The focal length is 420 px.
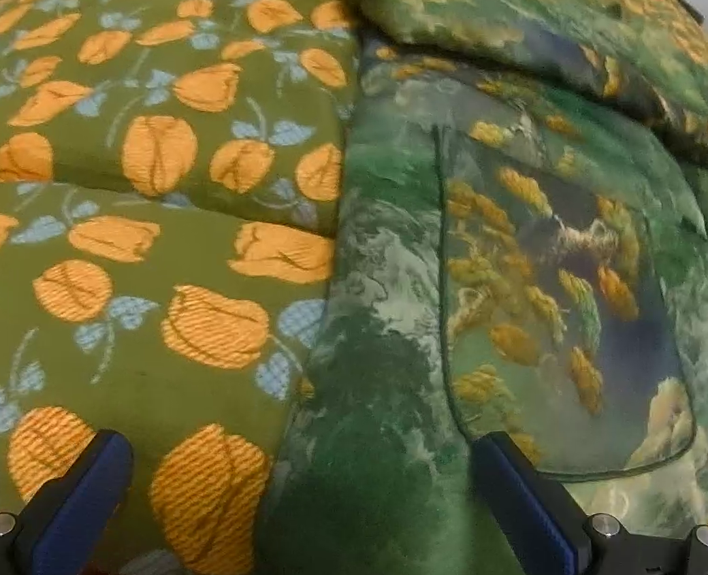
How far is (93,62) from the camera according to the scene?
18.9cm

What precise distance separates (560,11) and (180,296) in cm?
33.7

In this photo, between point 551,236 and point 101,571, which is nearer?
point 101,571

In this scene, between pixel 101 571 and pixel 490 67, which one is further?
pixel 490 67

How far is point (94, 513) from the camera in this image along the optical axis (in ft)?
0.234

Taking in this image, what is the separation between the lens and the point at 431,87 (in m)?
0.189

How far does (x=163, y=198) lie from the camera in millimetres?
170

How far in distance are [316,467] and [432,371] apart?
4.3cm

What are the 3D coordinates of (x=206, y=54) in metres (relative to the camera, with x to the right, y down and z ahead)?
(-0.078, -0.134, 0.203)

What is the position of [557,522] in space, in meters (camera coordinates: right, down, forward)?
(0.043, 0.045, 0.068)

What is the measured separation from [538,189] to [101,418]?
0.595ft

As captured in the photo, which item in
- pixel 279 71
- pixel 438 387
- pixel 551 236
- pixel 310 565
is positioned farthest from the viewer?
pixel 279 71

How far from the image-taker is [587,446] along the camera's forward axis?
4.62 inches

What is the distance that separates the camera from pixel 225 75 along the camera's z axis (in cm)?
19.5

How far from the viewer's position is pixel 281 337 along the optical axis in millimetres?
136

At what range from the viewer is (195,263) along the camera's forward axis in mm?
146

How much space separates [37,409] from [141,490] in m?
0.039

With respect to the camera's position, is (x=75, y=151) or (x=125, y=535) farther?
(x=75, y=151)

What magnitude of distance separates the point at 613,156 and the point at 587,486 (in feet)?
0.577

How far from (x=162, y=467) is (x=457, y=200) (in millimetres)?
133

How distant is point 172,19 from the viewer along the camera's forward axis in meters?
0.216

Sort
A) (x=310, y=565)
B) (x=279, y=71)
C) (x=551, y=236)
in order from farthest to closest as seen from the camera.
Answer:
(x=279, y=71)
(x=551, y=236)
(x=310, y=565)

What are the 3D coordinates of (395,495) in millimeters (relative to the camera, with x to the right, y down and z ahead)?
(12, 53, 99)
